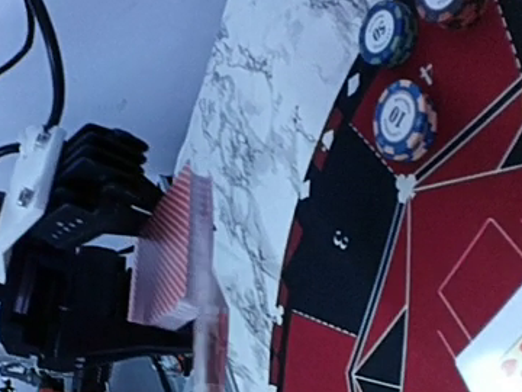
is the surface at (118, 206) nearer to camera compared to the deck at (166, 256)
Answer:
Yep.
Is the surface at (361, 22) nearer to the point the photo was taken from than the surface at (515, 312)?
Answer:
Nope.
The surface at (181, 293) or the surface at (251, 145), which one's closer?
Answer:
The surface at (181, 293).
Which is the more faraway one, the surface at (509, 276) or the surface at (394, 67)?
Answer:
The surface at (394, 67).
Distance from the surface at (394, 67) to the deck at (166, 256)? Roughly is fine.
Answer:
17 cm.
